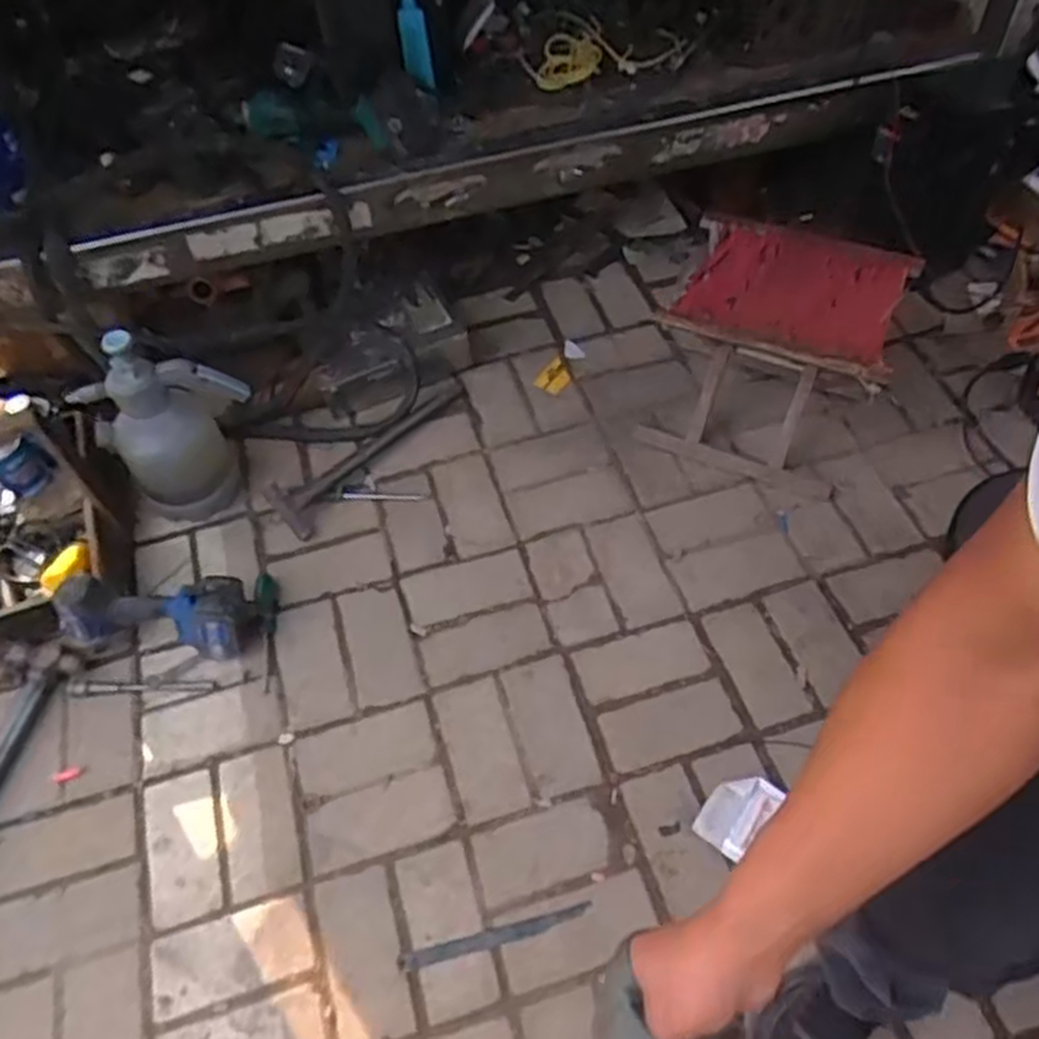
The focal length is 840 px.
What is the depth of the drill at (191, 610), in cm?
118.8
